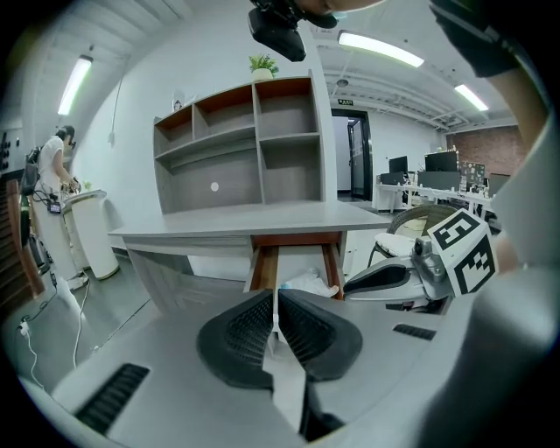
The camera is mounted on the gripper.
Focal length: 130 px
does the spot at 238,249 sit further than 20 centimeters away from the lens
(1) Yes
(2) No
Answer:
1
Is the spot at 273,258 or is the spot at 212,178 the farther one from the camera?
(1) the spot at 273,258
(2) the spot at 212,178
Answer:
2
Please tell me the depth of the spot at 287,201 as seen from the camera.
(1) 92.4 centimeters
(2) 42.9 centimeters
(3) 29.3 centimeters
(4) 63.0 centimeters
Answer:
4
Which has the larger distance to the camera, the spot at 261,125 or the spot at 326,250?
(1) the spot at 326,250
(2) the spot at 261,125
Answer:
2
How far is the spot at 251,120 from where the picture was taken?
(1) 57.1 centimeters
(2) 119.9 centimeters
(3) 251.6 centimeters
Answer:
1
Report the point-to-point distance between the spot at 238,249 and the spot at 326,250.
(1) 13.7 centimeters
(2) 22.8 centimeters
Answer:
2
